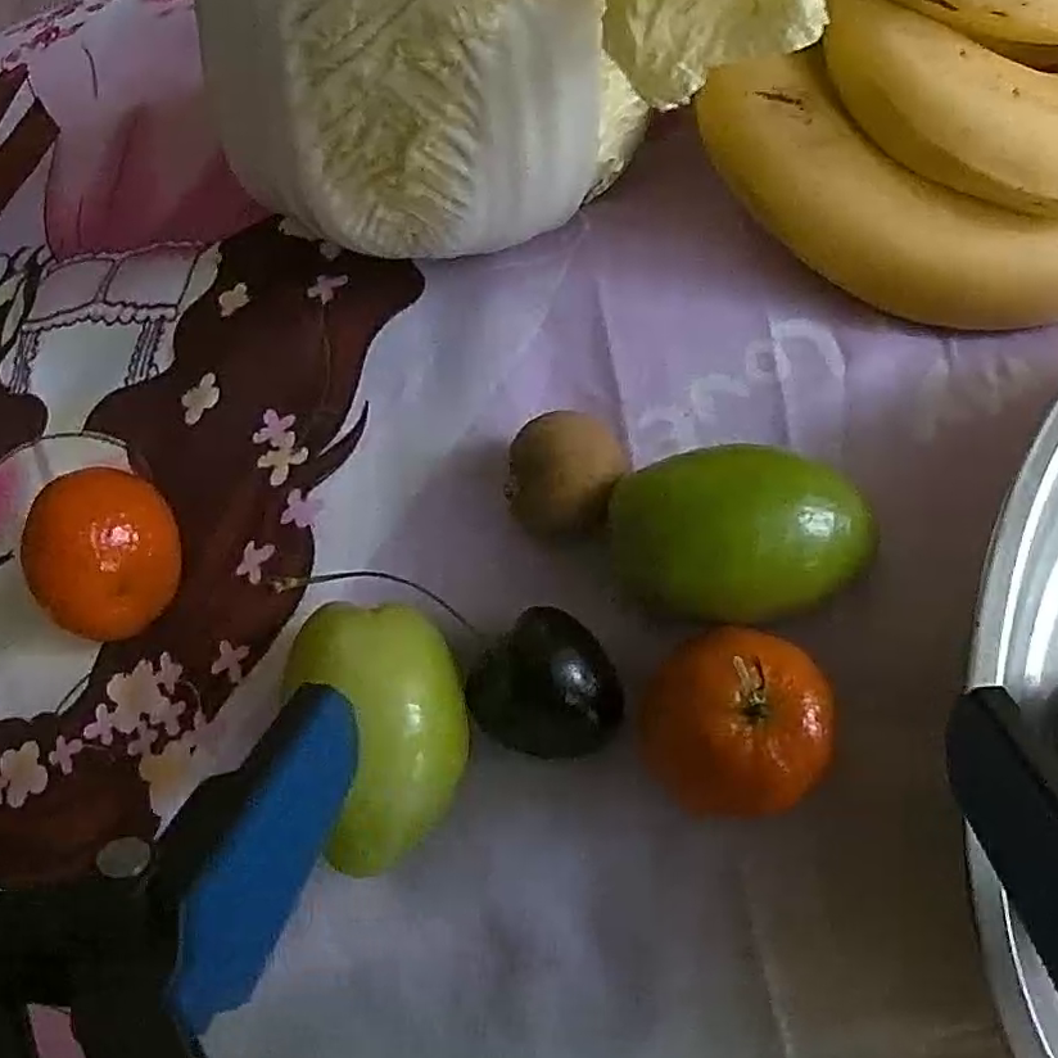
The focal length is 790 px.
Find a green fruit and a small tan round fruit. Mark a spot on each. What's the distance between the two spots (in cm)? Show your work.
Green fruit: pixel (740, 532), depth ~ 14.7 cm
Small tan round fruit: pixel (569, 457), depth ~ 16.1 cm
Difference in the image plane ~ 3.6 cm
Depth difference = 16.1 - 14.7 = 1.4 cm
Total distance = sqrt(difference in the image plane**2 + depth difference**2) = sqrt(3.6**2 + 1.4**2) = 3.9 cm
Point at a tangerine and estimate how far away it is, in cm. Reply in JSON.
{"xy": [98, 550], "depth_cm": 14.1}
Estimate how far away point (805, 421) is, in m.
0.185
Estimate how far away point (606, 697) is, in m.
0.148
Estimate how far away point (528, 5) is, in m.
0.117
